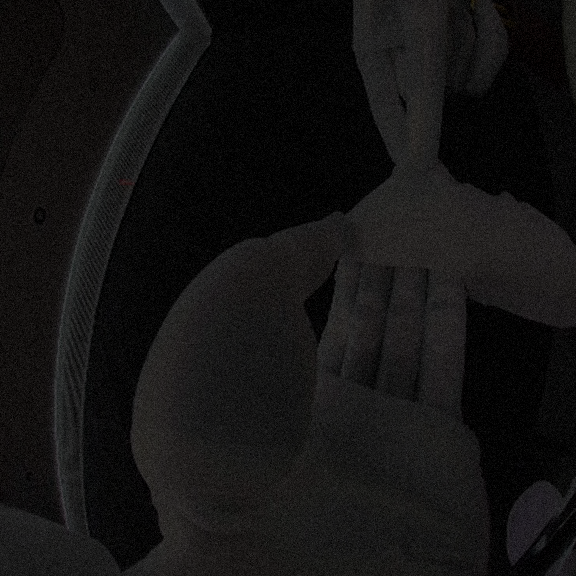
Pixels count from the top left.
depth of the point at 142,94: 33.2 in.
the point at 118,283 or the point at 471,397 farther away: The point at 118,283.
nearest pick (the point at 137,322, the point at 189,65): The point at 137,322.
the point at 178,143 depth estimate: 35.7 in.
